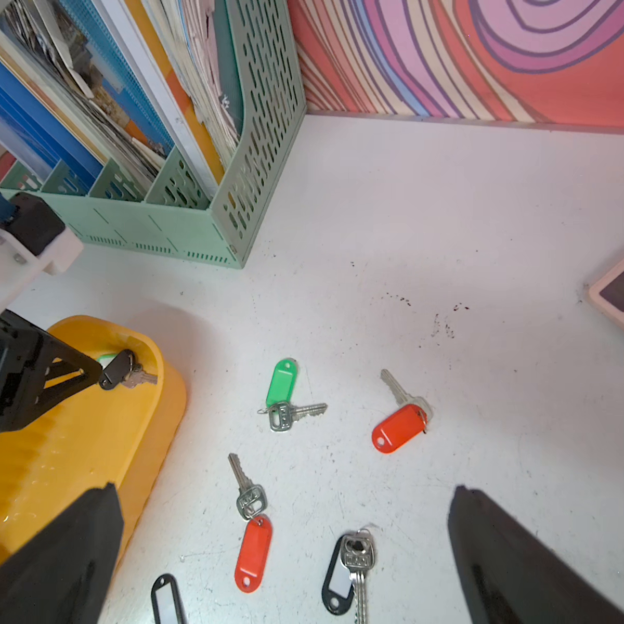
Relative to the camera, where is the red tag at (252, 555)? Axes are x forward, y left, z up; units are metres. (0.278, 0.029, -0.181)
